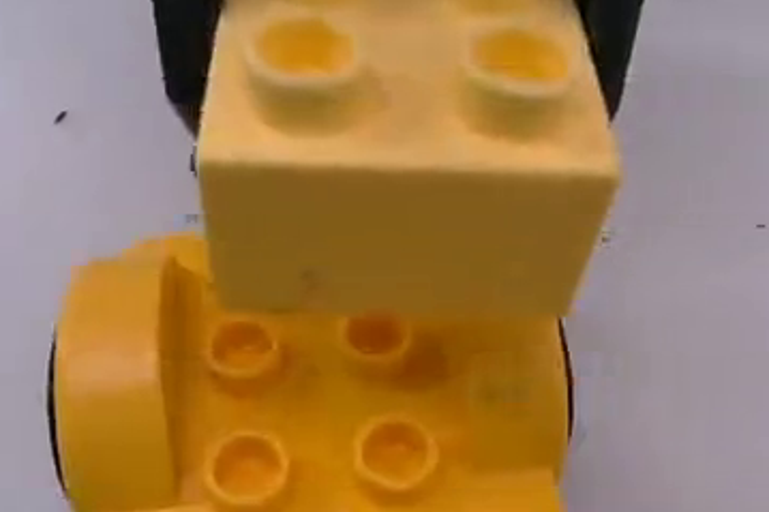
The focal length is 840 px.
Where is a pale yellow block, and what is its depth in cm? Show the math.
Position in the image: (408, 144)
Opposite edges: (205, 113), (607, 124)
Apparent size = √((607 − 205)² + (124 − 113)²) = 402 px
Actual size ≈ 3.2 cm
Distance = focal length × actual size ÷ apparent size = 840 × 3.2 ÷ 402 = 6.7 cm
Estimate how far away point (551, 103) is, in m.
0.065
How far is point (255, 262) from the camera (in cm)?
7.2
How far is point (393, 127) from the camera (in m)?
0.066
